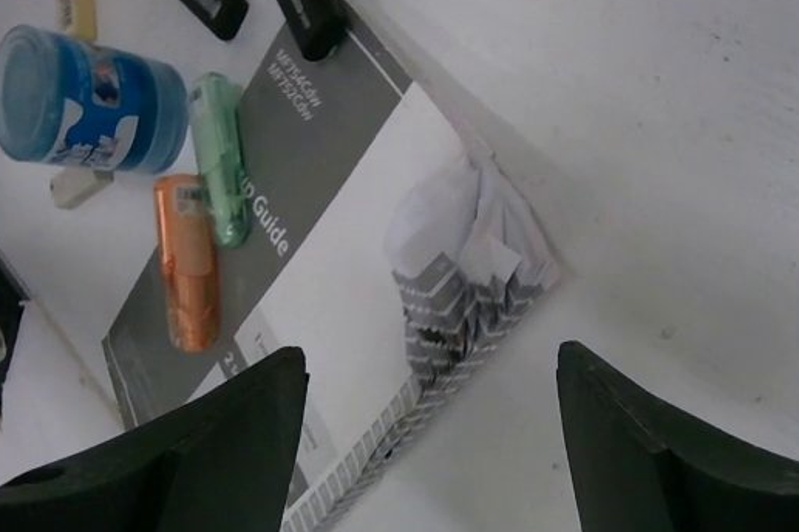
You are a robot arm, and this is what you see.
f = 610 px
In the image, the sideways direction away from the small eraser for the gripper is right.
the on-screen vertical direction for getting the small eraser to the blue jar is down
